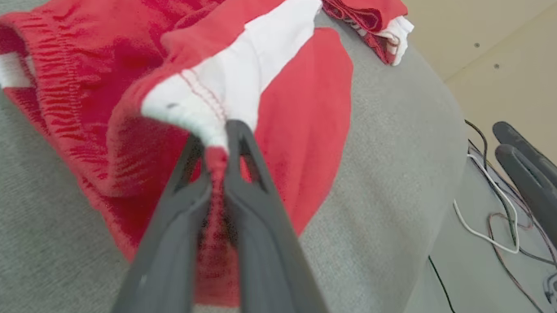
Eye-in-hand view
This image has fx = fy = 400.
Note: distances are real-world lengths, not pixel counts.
Going straight from the spot at (x=59, y=283) to the spot at (x=333, y=8) covers 35 centimeters.
From where the picture was taken, the spot at (x=108, y=256) is about 18 centimeters away.
Of the spot at (x=333, y=8) and the spot at (x=18, y=261), the more remote from the camera is the spot at (x=333, y=8).
Along the camera's viewing axis, the spot at (x=59, y=283) is 16 centimeters out.
In this image, the depth of the spot at (x=82, y=250) is roughly 18 centimeters.
Relative to the camera, the spot at (x=29, y=202) sits at a depth of 17 centimeters.
Judging by eye, the spot at (x=39, y=204) is 17 centimeters from the camera.
